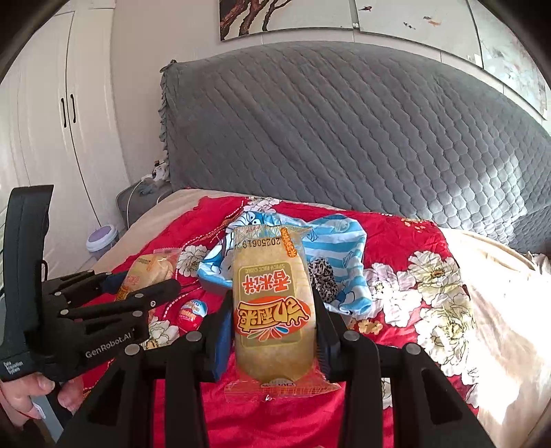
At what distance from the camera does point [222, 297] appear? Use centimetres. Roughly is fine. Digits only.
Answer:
40
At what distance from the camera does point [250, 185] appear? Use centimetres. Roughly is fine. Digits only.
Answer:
77
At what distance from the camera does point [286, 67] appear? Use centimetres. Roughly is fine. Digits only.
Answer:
53
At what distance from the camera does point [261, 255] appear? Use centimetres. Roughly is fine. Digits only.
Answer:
11
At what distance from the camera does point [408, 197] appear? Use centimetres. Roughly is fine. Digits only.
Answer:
59
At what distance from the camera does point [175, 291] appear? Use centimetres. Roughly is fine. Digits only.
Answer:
16
